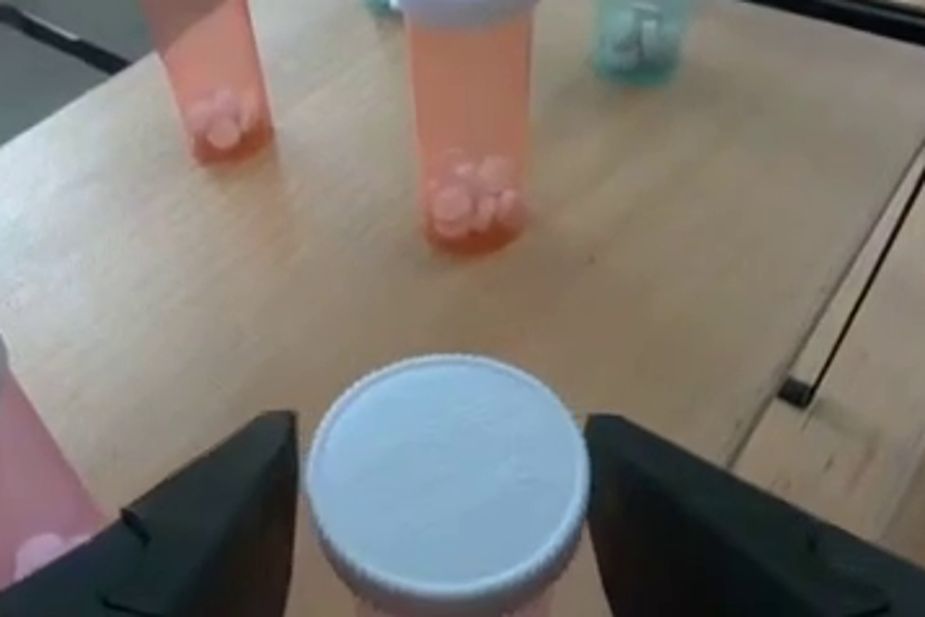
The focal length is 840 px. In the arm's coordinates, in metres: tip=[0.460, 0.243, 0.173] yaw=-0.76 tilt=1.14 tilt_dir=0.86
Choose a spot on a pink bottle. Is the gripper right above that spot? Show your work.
Pink bottle: pixel (448, 522)
Where the gripper would land: (467, 577)
Offset right in the picture ≈ -0.001 m
Offset up in the picture ≈ -0.023 m (measured parallel to the ground, though from here the point appears above the landing spot)
Picture right, in the arm's axes = (cos(yaw), sin(yaw)) = (cos(-0.76), sin(-0.76)) = (0.725, -0.689)
Picture up, in the arm's axes = (-sin(yaw), cos(yaw)) = (0.689, 0.725)
Move = offset right × picture right + offset up × picture up = -0.001 × (0.725, -0.689) + (-0.023) × (0.689, 0.725) = (-0.017, -0.016) m
New position = tip + move = (0.460, 0.243) + (-0.017, -0.016) = (0.443, 0.227) m
Length of the move = √((-0.017)² + (-0.016)²) = 0.023 m
Lined up (within 0.02 m)? 0.023 ≥ 0.02, so no
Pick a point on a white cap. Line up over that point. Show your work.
White cap: pixel (448, 471)
Where the gripper would land: (467, 577)
Offset right in the picture ≈ -0.001 m
Offset up in the picture ≈ -0.018 m (measured parallel to the ground, though from here the point appears above the landing spot)
Picture right, in the arm's axes = (cos(yaw), sin(yaw)) = (cos(-0.76), sin(-0.76)) = (0.725, -0.689)
Picture up, in the arm's axes = (-sin(yaw), cos(yaw)) = (0.689, 0.725)
Move = offset right × picture right + offset up × picture up = -0.001 × (0.725, -0.689) + (-0.018) × (0.689, 0.725) = (-0.013, -0.012) m
New position = tip + move = (0.460, 0.243) + (-0.013, -0.012) = (0.447, 0.231) m
Length of the move = √((-0.013)² + (-0.012)²) = 0.018 m
Already lined up (within 0.02 m)? 0.018 < 0.02, so yes
